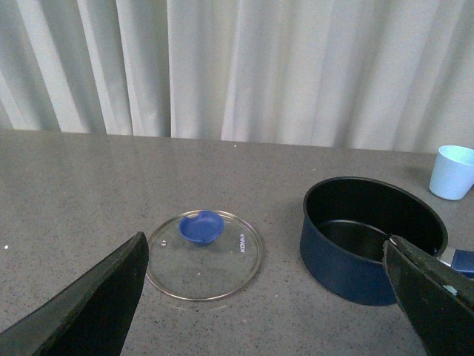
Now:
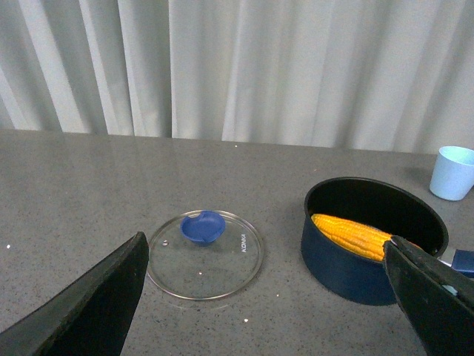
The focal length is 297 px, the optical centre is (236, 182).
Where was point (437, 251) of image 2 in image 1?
[436, 250]
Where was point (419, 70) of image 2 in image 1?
[419, 69]
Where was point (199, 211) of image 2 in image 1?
[198, 211]
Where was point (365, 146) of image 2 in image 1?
[364, 145]
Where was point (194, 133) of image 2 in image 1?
[193, 133]
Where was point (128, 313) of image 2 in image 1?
on the gripper
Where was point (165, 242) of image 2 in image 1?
[164, 243]
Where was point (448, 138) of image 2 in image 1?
[447, 137]
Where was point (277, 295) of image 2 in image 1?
[276, 295]
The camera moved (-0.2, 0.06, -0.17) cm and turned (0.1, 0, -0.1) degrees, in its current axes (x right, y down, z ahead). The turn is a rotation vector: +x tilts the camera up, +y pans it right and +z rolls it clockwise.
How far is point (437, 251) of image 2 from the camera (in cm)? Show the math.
Match in image 1: (436, 250)
Lens distortion: small
With the camera's turn undone = (436, 250) rotated by (-0.1, 0, 0.1) degrees = (436, 251)
Shift in x = 436 - 437 = -1 px, too small to triangulate
Depth: about 32.7 cm
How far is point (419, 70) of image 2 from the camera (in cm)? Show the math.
Match in image 1: (419, 69)
Lens distortion: small
With the camera's turn undone = (419, 69) rotated by (-0.1, 0, 0.1) degrees = (419, 70)
Shift in x = 419 - 419 = 0 px, too small to triangulate
Depth: about 61.5 cm
